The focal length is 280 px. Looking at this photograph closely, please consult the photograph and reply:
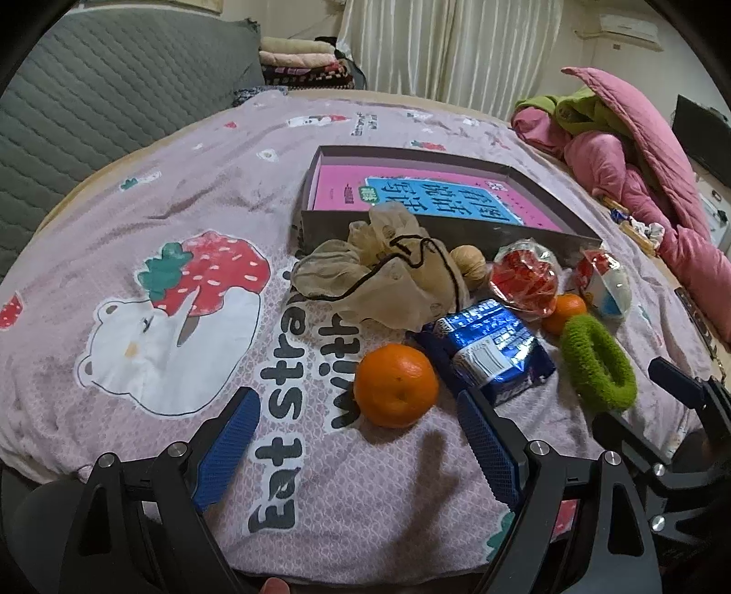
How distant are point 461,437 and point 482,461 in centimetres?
4.1

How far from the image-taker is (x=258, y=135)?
16.62 inches

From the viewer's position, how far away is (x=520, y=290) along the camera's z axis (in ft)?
0.502

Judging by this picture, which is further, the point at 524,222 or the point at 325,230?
the point at 524,222

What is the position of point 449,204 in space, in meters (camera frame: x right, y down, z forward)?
(0.095, -0.117, 0.278)

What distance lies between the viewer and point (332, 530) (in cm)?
9.9

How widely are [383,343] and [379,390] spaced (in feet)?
0.143

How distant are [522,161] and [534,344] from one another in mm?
594

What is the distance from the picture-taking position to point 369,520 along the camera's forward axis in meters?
0.102

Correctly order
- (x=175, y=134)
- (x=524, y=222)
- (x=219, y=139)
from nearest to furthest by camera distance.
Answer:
1. (x=524, y=222)
2. (x=219, y=139)
3. (x=175, y=134)

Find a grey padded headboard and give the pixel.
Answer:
[105, 87]

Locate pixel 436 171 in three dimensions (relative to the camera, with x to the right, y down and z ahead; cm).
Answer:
(10.9, -20.7, 36.4)

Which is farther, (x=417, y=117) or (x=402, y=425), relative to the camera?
(x=417, y=117)

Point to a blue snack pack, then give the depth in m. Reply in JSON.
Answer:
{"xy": [489, 347], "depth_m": 0.135}

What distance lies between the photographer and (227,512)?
0.094 m

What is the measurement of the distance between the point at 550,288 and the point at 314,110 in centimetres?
77.0

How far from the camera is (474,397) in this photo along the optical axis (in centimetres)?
10.2

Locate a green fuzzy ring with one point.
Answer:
(596,360)

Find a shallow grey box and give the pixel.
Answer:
[539,238]

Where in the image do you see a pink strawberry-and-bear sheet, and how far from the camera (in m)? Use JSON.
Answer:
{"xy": [173, 301], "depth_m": 0.167}

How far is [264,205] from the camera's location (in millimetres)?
269

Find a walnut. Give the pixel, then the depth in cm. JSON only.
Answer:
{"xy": [468, 265], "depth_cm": 17.8}

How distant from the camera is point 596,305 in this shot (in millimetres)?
180
